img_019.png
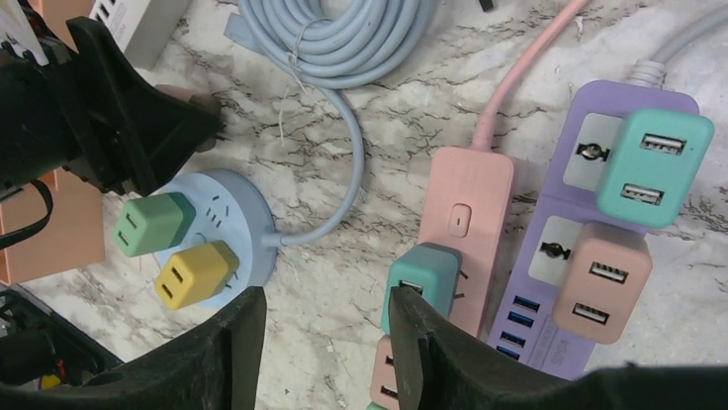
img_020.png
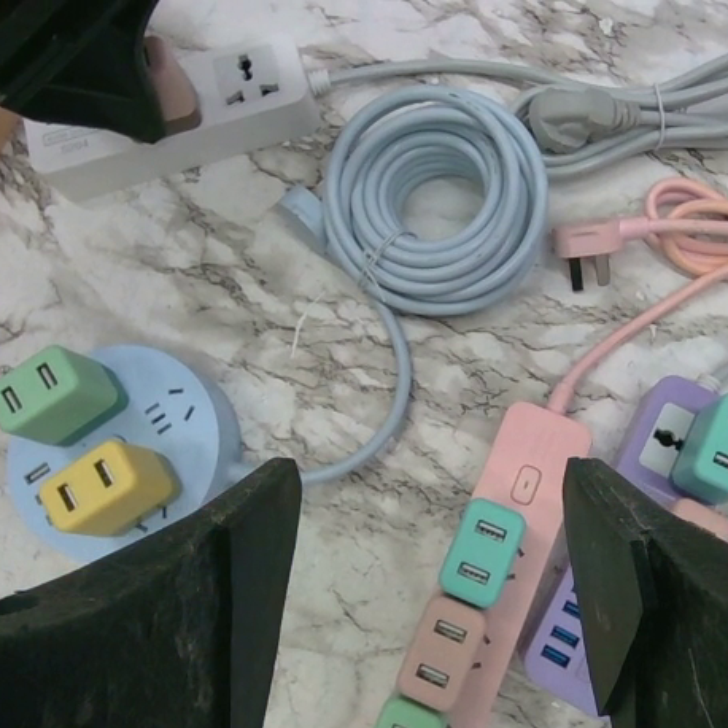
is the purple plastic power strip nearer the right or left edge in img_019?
right
